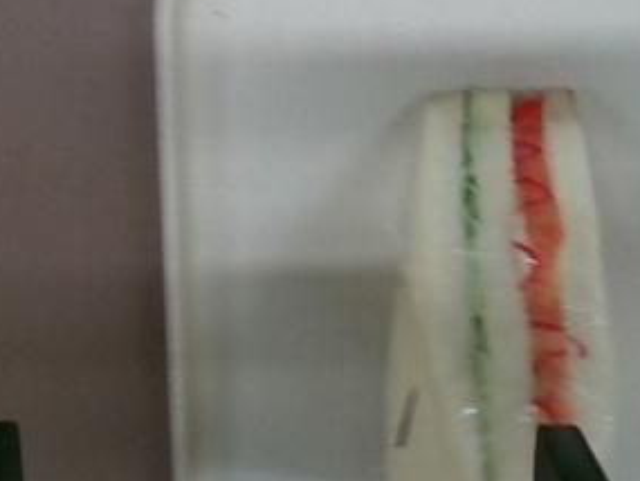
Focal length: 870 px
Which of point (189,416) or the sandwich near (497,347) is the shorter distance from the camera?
The sandwich near (497,347).

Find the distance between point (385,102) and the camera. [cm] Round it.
28 cm.

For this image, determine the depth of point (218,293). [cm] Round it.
31 cm.

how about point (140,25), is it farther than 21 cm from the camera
Yes.

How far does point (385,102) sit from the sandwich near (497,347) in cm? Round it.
9 cm.

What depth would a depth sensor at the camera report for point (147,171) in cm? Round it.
30 cm.

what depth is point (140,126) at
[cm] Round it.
29 cm.

